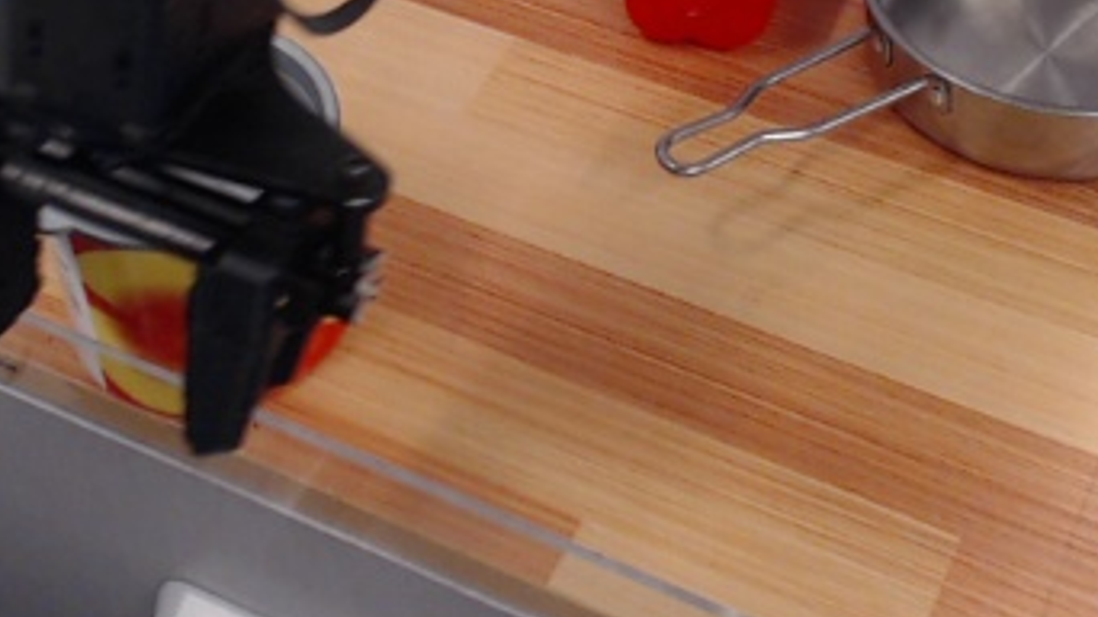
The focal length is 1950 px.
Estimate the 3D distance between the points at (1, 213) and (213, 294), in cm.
6.1
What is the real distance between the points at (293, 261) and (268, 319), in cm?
1.1
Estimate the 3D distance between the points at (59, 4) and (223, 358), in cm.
6.8
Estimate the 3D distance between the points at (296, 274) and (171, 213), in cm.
2.5
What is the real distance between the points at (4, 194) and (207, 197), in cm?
4.9
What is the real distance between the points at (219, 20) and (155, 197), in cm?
3.4
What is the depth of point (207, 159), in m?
0.322
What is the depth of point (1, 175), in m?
0.349
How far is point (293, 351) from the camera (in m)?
0.364
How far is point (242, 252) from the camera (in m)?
0.326
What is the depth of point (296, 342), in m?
0.362
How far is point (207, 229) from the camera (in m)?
0.336
